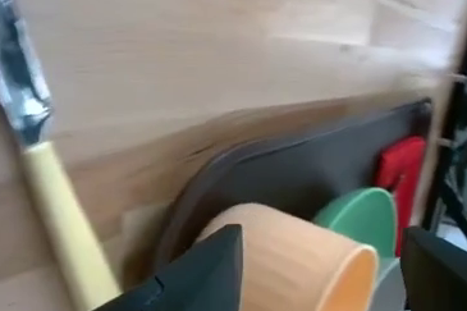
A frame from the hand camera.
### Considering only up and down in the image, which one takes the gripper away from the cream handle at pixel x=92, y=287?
Up.

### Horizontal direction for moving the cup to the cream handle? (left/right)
Left.

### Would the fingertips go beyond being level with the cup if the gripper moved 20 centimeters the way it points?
Yes.

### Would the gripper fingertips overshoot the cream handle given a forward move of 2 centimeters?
No.

